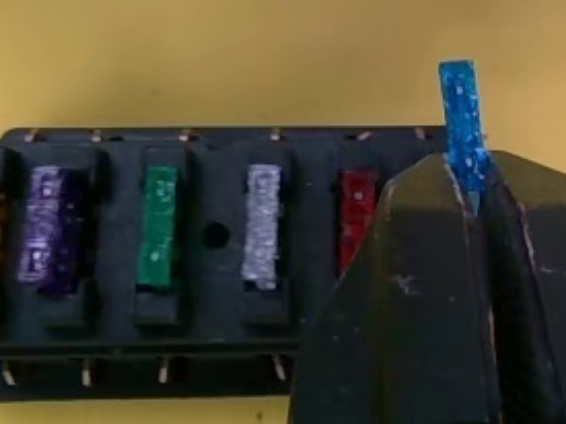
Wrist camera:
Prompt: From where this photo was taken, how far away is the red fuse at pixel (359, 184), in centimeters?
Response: Approximately 13.1 cm.

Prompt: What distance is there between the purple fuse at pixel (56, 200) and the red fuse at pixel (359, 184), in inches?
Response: Approximately 1.8 in.

